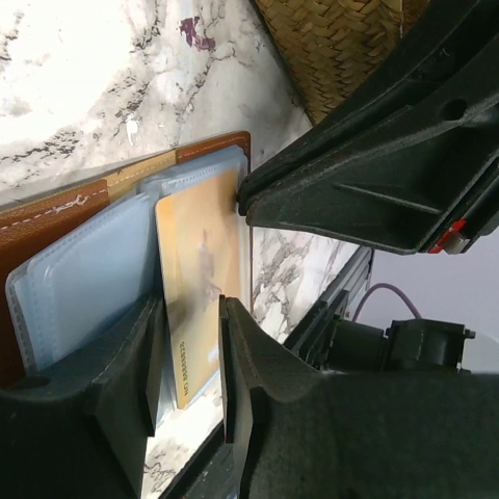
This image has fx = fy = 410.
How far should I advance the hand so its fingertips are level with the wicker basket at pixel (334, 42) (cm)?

11.3

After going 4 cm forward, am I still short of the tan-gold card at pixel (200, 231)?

nope

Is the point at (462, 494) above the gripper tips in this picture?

nope

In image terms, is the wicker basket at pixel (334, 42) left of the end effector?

nope

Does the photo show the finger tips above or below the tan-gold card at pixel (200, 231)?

below

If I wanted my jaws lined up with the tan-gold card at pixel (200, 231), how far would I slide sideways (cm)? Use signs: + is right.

0.3

